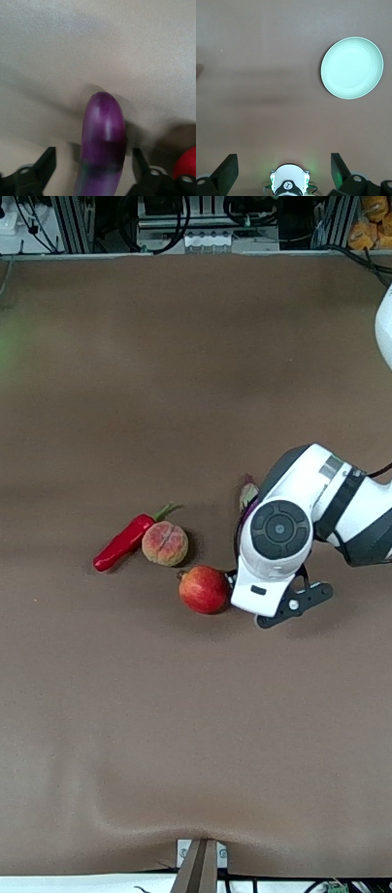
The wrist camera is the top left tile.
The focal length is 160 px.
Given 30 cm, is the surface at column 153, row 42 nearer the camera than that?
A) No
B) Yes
B) Yes
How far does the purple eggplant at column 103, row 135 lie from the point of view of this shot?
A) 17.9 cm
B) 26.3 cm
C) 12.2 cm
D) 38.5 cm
C) 12.2 cm
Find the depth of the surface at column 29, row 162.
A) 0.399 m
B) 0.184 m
B) 0.184 m
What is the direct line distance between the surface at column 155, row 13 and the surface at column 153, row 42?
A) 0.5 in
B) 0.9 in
B) 0.9 in
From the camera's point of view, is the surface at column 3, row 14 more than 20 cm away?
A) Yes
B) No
B) No
